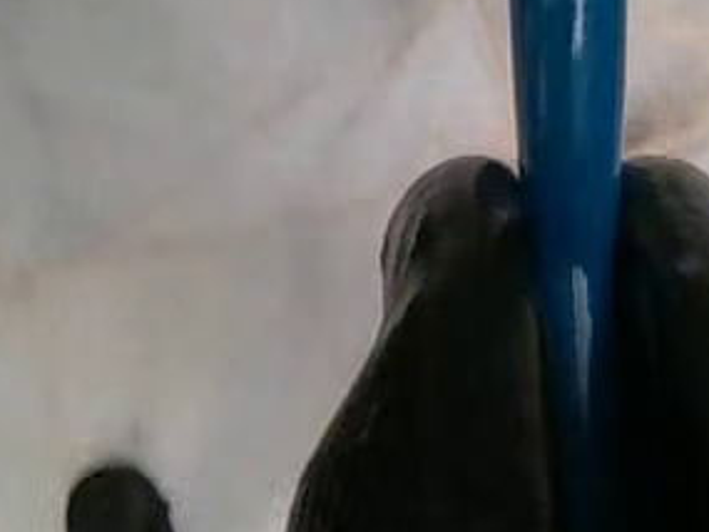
For this image, determine the depth of pixel 133,282. No need to be exact. -> about 67 cm
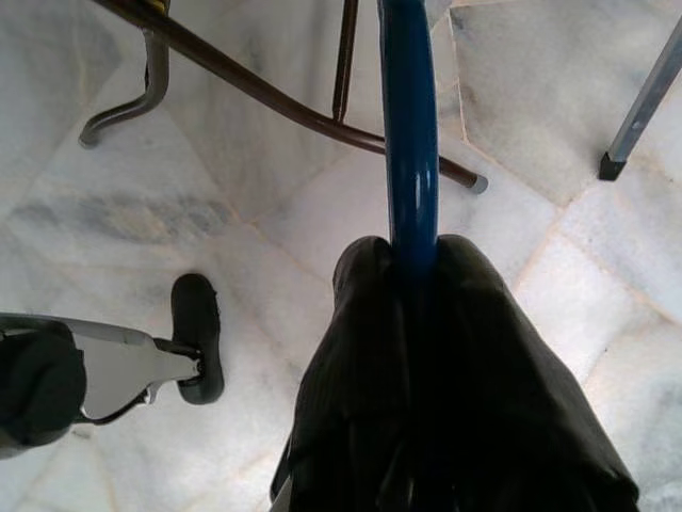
For this image, determine the depth of pixel 67,356. No need to be exact. -> about 32 cm
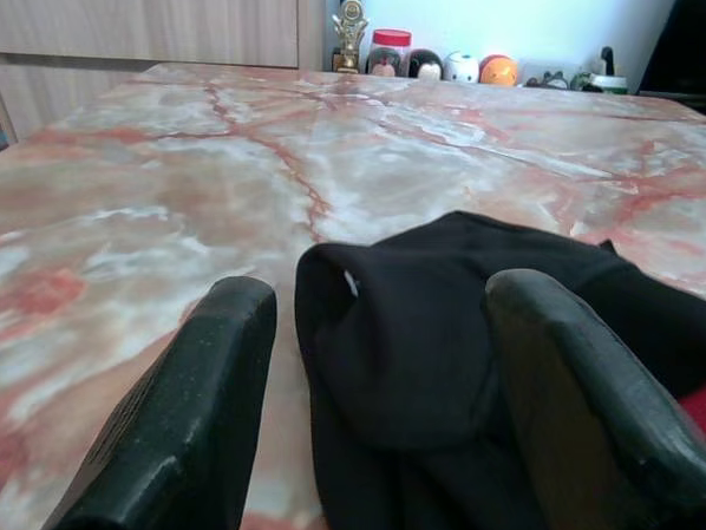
For this image, determine the depth of the black garment @ 443,331. No need to be exact. -> about 17 cm
